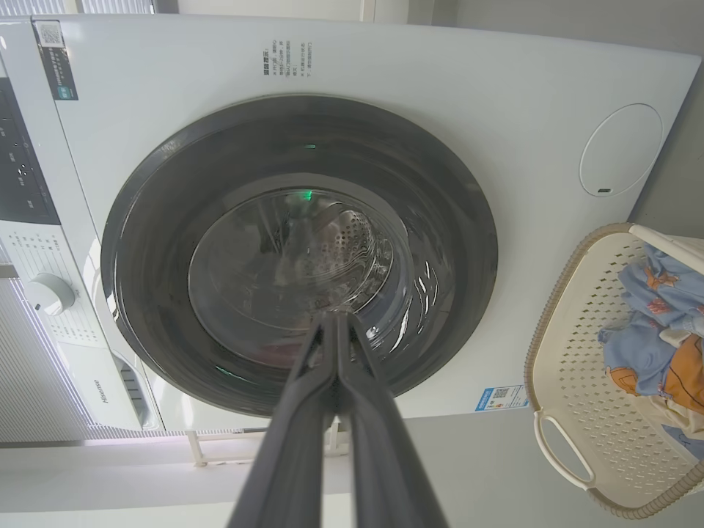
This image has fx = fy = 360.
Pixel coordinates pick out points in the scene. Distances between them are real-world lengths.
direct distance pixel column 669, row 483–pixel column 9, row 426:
336.7 cm
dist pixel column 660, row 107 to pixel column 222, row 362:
63.4 cm
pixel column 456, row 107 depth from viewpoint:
39.8 cm
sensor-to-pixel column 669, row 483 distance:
39.6 cm
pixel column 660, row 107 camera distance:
43.7 cm
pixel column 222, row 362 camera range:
50.8 cm
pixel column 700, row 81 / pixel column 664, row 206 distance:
14.5 cm
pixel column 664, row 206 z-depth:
48.3 cm
